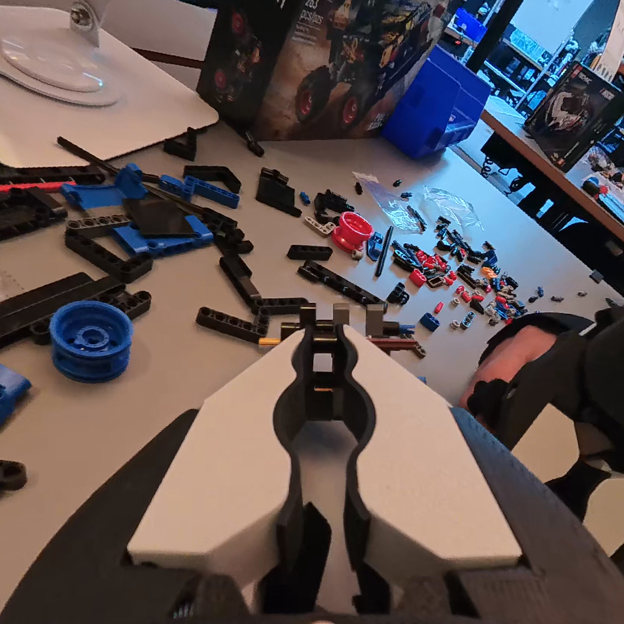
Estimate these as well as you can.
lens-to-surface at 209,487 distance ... 2.8 inches
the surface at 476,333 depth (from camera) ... 13.8 inches
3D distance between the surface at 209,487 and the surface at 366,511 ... 1.2 inches
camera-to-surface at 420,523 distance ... 2.5 inches
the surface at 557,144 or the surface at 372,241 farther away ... The surface at 557,144
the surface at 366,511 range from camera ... 2.6 inches
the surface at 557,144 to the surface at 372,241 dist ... 63.4 inches
